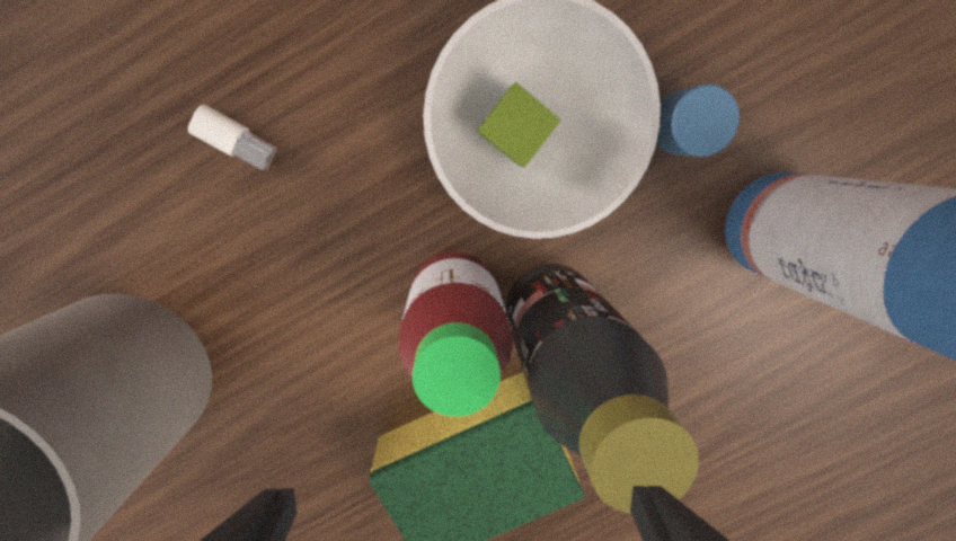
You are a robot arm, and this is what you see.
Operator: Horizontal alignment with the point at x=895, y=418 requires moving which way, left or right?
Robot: right
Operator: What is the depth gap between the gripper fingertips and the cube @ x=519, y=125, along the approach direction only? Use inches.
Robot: 5.7
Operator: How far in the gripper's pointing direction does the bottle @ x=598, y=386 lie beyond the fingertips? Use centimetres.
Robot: 5.6
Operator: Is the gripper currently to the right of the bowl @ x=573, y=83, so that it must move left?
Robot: no
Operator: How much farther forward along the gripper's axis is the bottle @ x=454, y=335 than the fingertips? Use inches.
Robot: 3.0
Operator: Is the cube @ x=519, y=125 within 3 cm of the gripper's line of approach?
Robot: no
